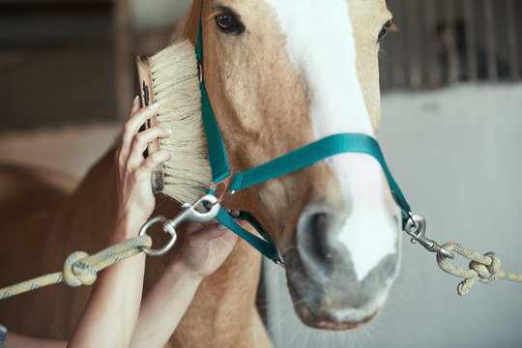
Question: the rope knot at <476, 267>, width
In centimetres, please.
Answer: Approximately 5.9 cm.

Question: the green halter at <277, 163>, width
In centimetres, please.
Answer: Approximately 28.9 cm.

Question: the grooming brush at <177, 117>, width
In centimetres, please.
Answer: Approximately 7.4 cm.

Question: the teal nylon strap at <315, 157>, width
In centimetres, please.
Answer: Approximately 2.2 cm.

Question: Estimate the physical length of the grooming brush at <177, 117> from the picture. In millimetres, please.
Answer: Somewhere around 212 mm.

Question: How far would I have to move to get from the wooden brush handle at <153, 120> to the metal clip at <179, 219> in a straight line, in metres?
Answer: It comes to 0.172 m.

